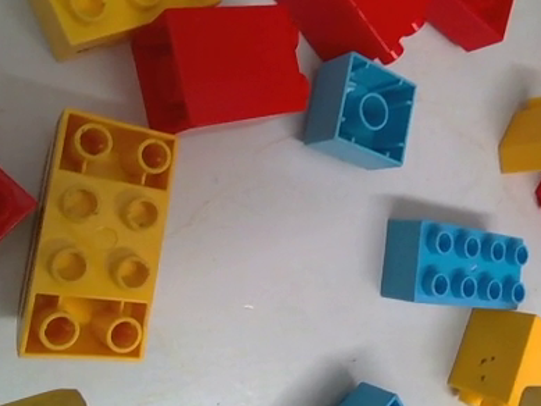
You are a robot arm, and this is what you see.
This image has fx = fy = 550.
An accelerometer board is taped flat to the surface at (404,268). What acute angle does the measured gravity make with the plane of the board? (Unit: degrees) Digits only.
1
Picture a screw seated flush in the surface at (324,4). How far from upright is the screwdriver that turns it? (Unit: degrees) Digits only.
90
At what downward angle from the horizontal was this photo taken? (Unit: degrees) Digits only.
60
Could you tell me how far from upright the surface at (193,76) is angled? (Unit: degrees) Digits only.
88
